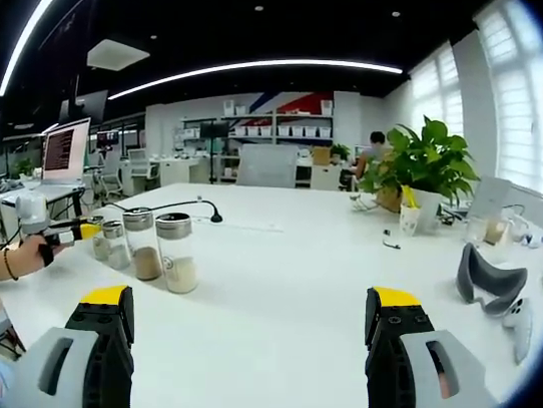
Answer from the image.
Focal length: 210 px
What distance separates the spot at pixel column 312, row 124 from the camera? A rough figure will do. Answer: 493 centimetres.
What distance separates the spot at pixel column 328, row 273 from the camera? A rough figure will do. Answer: 38 centimetres.
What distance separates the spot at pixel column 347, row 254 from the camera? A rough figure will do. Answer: 45 centimetres.
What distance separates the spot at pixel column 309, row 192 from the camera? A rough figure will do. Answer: 111 centimetres.
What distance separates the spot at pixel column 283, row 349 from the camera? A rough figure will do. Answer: 21 centimetres.
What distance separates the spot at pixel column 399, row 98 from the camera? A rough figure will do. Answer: 360 centimetres.
